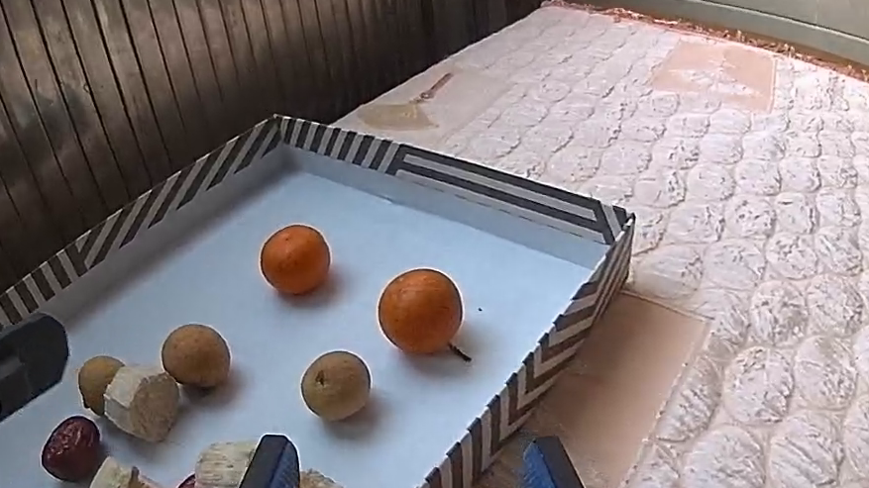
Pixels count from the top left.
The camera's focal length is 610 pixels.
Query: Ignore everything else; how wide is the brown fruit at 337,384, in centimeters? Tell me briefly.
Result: The brown fruit at 337,384: about 2.5 centimeters.
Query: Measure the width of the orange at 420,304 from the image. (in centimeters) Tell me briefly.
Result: The orange at 420,304: about 3.1 centimeters.
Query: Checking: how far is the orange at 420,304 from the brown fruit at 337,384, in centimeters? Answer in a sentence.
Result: That's roughly 4.3 centimeters.
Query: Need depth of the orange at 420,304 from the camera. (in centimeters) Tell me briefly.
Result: Close to 22.4 centimeters.
